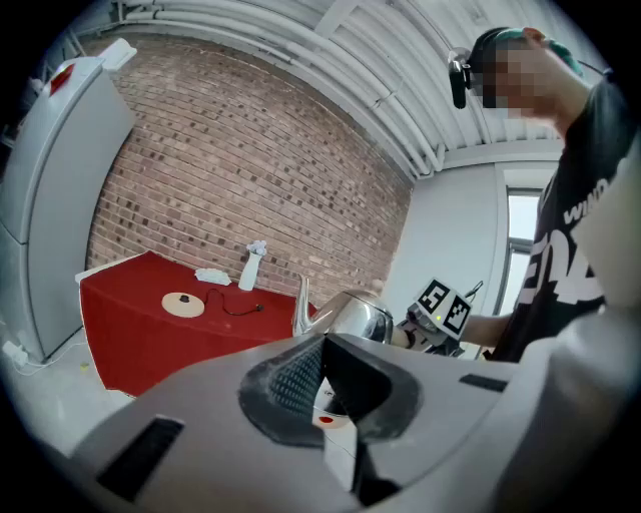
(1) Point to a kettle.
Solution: (357, 319)
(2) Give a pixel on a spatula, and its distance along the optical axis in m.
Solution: not in this picture
